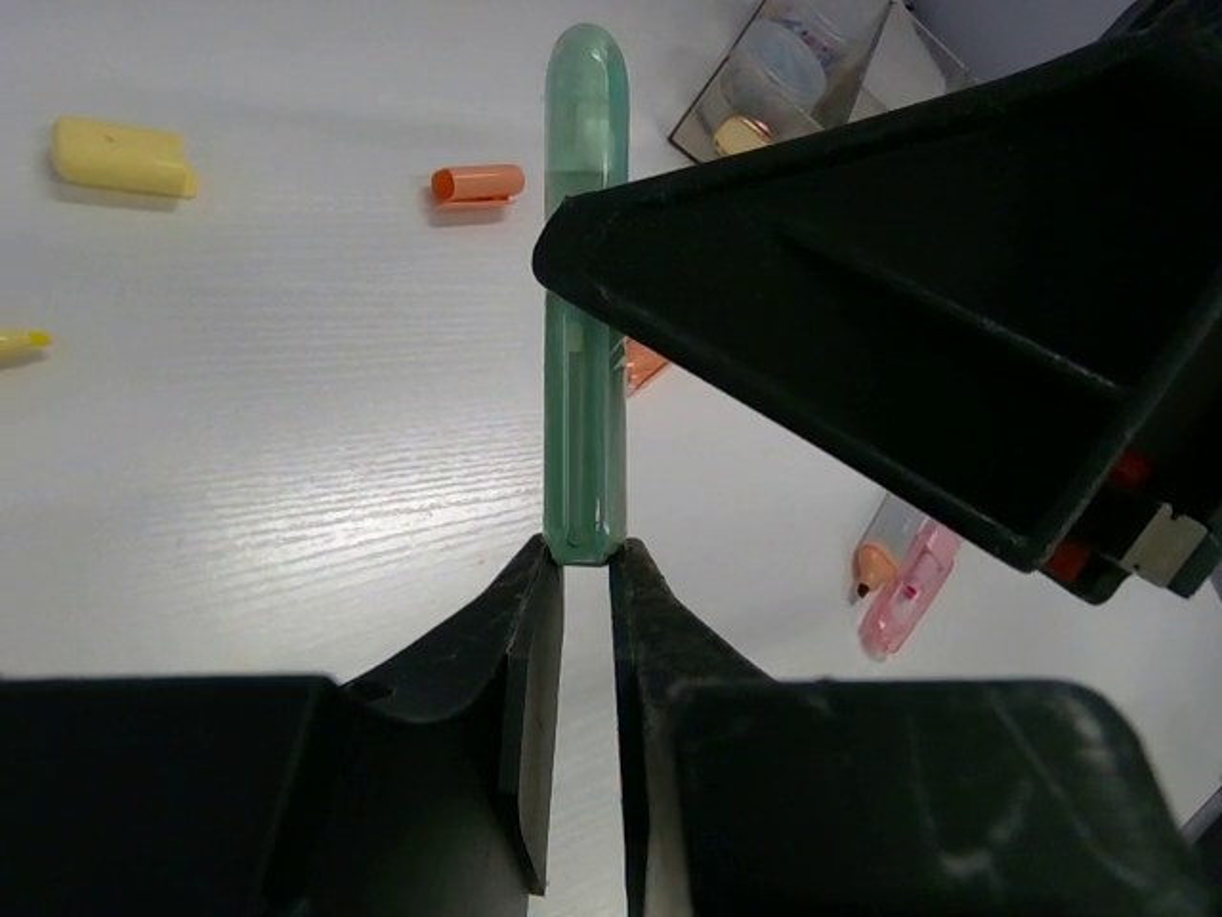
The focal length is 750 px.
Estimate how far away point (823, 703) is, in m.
0.034
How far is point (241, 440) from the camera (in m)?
0.262
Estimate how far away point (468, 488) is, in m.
0.299
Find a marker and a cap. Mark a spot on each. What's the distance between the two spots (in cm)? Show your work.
Marker: at (14, 342), depth: about 23.1 cm
Cap: at (461, 186), depth: about 33.1 cm
Gap in the image plane: about 14.7 cm
Depth gap = 33.1 - 23.1 = 10.0 cm
Total distance = sqrt(gap in the image plane^2 + depth gap^2) = sqrt(14.7^2 + 10.0^2) = 17.8 cm
